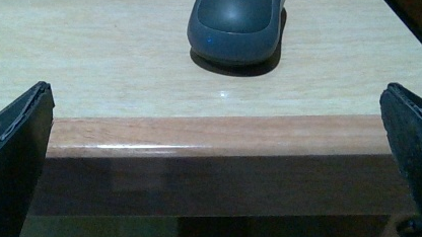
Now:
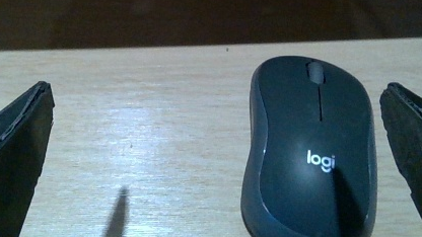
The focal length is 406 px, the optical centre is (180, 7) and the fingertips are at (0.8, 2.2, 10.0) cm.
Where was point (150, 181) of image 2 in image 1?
[127, 40]
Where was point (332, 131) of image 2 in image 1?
out of view
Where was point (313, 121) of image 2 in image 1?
out of view
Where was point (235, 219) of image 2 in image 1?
[185, 56]
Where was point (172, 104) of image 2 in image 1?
[148, 9]
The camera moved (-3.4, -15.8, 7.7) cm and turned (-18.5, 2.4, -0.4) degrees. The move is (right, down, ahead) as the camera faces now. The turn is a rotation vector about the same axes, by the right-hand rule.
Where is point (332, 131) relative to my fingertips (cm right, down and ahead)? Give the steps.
Match in image 1: out of view, so can't triangulate
Estimated depth: about 17.1 cm
Right of the camera = (x - centre x) * depth / focal length = (332 - 180) * 17.1 / 406 = 6.4 cm
Down from the camera = (y - centre y) * depth / focal length = (131 - 7) * 17.1 / 406 = 5.2 cm
Offset = (right, down, depth) - fingertips = (6.4, 5.2, 17.1) - (0.8, 2.2, 10.0) = (5.6, 3.0, 7.1) cm
Would closing now pinch that exact spot? no
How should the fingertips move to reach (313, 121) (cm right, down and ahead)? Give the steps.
Match in image 1: out of view, so can't triangulate
Estimated depth: about 17.4 cm
Right of the camera = (x - centre x) * depth / focal length = (313 - 180) * 17.4 / 406 = 5.7 cm
Down from the camera = (y - centre y) * depth / focal length = (121 - 7) * 17.4 / 406 = 4.9 cm
Offset = (right, down, depth) - fingertips = (5.7, 4.9, 17.4) - (0.8, 2.2, 10.0) = (4.9, 2.7, 7.4) cm
Would closing now pinch that exact spot? no
